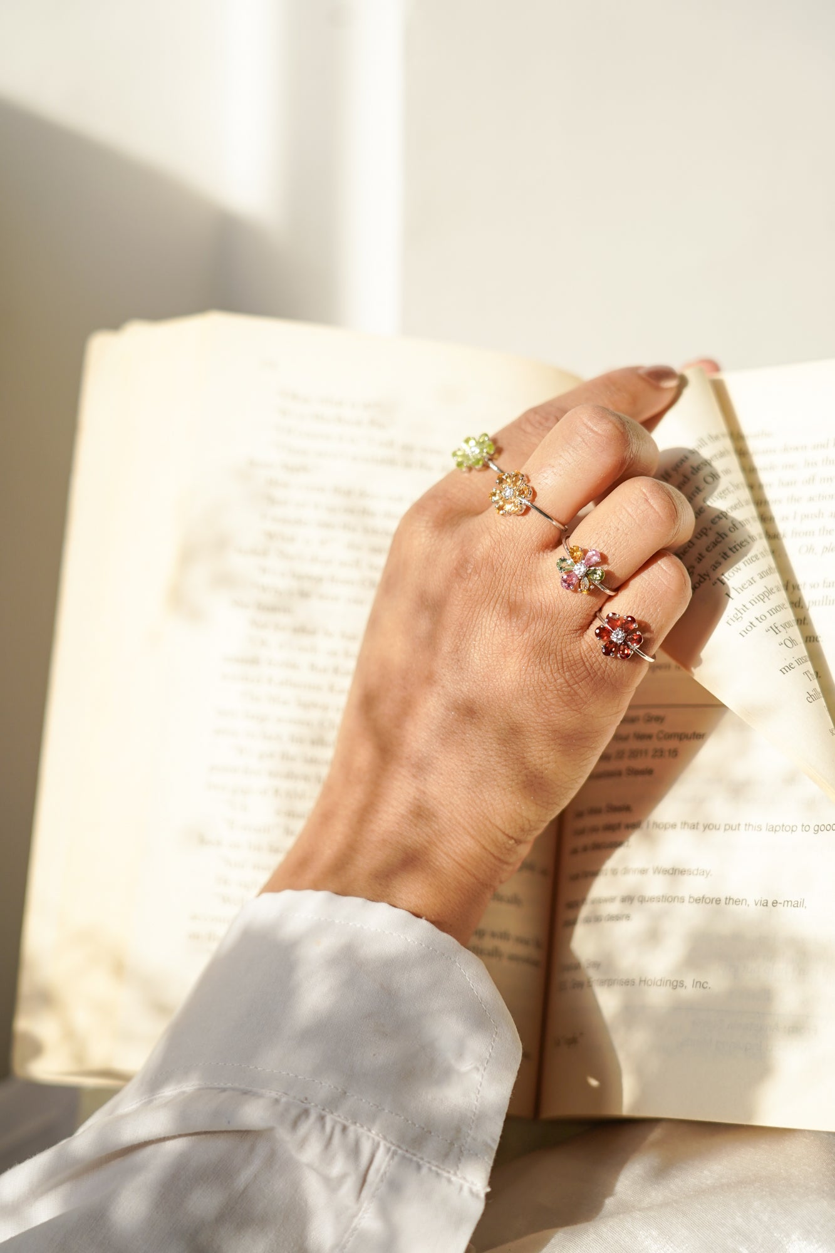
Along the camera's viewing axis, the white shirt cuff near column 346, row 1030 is 29.9 centimeters out.
